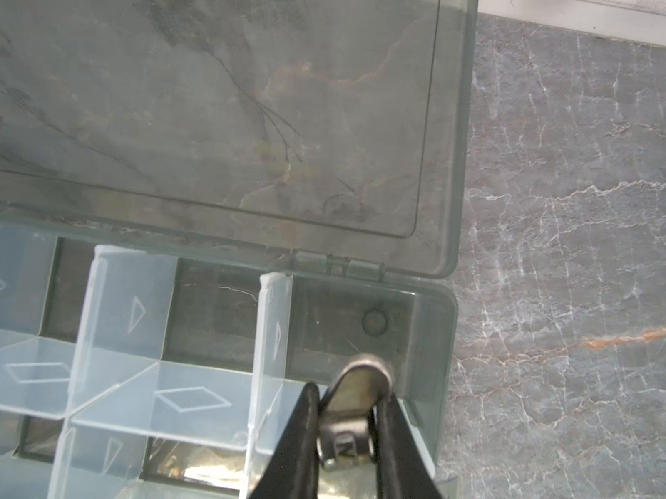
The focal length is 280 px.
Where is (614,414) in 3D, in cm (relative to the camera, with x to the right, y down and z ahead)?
(16.6, 9.1, 16.1)

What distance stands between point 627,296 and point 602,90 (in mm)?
120

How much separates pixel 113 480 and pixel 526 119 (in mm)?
289

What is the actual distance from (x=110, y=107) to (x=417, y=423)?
244mm

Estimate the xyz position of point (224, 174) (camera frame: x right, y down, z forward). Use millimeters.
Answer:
(-65, -43, 172)

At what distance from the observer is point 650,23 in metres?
0.174

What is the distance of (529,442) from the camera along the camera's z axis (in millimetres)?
163

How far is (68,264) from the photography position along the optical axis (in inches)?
6.84

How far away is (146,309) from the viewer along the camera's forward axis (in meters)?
0.149

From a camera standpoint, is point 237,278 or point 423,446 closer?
point 423,446

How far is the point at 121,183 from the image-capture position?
0.175m

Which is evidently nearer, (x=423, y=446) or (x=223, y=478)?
(x=423, y=446)

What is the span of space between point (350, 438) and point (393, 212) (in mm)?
115

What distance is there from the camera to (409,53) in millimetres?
169

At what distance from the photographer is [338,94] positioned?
170mm

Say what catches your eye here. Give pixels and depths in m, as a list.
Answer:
- smoky lid (196, 108): 0.175 m
- silver wing nut (358, 375): 0.083 m

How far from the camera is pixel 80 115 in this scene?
0.582 ft

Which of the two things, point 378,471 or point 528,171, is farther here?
point 528,171
